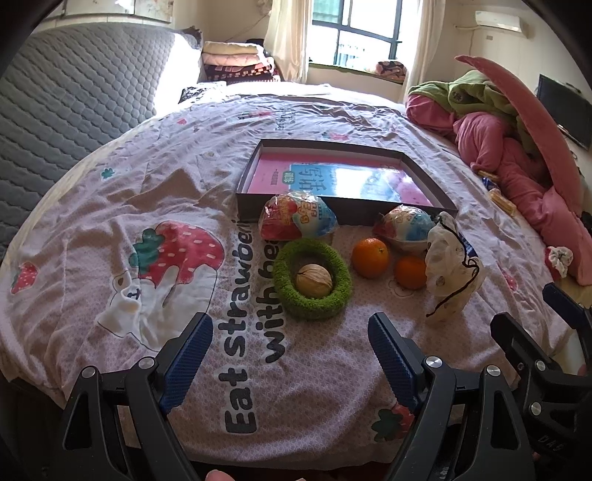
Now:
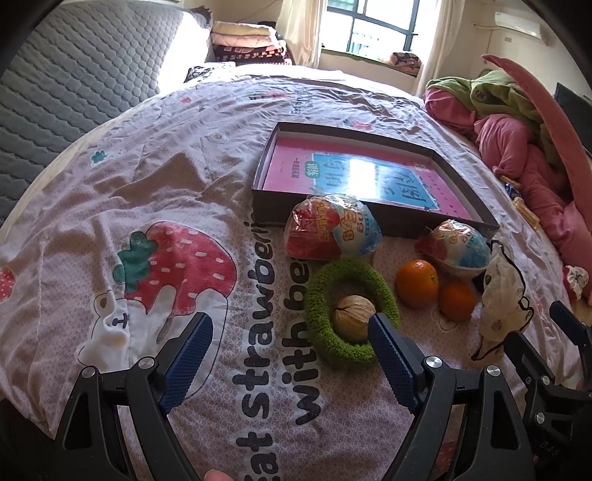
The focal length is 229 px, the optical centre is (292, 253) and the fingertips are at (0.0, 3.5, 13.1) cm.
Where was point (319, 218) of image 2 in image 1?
[282, 208]
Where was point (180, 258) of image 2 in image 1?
[182, 245]
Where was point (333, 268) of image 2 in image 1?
[294, 244]
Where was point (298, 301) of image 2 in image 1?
[269, 272]
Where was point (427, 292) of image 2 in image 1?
[377, 262]
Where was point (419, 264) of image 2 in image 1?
[369, 241]
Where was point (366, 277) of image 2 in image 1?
[321, 251]
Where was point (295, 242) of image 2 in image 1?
[266, 228]
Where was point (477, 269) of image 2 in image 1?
[422, 241]
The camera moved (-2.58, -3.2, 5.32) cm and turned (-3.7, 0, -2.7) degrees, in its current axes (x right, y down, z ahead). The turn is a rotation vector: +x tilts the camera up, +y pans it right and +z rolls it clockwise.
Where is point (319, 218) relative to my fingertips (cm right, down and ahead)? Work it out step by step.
Same point in image 1: (282, 208)
Lens distortion: small
Without the rotation = (282, 208) rotated by (3.7, 0, 2.7) degrees = (284, 192)
Shift in x = 284 - 319 = -35 px
Pixels from centre = 284 - 292 = -8 px
Depth = (focal length * move right - pixels from centre * move ahead) / shift = (229 * (-2.58) - (-8) * 5.32) / (-35) = (-590.82 - (-42.56)) / (-35) = -548.26 / (-35) = 15.7 cm
Right of the camera = (x - centre x) * depth / focal length = (319 - 292) * 15.7 / 229 = 1.9 cm
Down from the camera = (y - centre y) * depth / focal length = (218 - 253) * 15.7 / 229 = -2.4 cm
From the fingertips = (right, down, depth) - fingertips = (1.9, -2.4, 15.7) - (0.0, 3.5, 13.1) = (1.9, -5.9, 2.6) cm
Would closing now pinch that exact spot? no
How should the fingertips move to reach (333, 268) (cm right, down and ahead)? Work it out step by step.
Same point in image 1: (294, 244)
Lens distortion: small
Without the rotation = (294, 244) rotated by (3.7, 0, 2.7) degrees = (295, 229)
Shift in y = 229 - 268 = -39 px
Pixels from centre = 229 - 253 = -24 px
Depth = (focal length * move down - pixels from centre * move ahead) / shift = (229 * (-3.2) - (-24) * 5.32) / (-39) = (-732.8 - (-127.68)) / (-39) = -605.12 / (-39) = 15.5 cm
Right of the camera = (x - centre x) * depth / focal length = (333 - 292) * 15.5 / 229 = 2.8 cm
Down from the camera = (y - centre y) * depth / focal length = (268 - 253) * 15.5 / 229 = 1.0 cm
From the fingertips = (right, down, depth) - fingertips = (2.8, 1.0, 15.5) - (0.0, 3.5, 13.1) = (2.8, -2.5, 2.4) cm
Would closing now pinch that exact spot? no
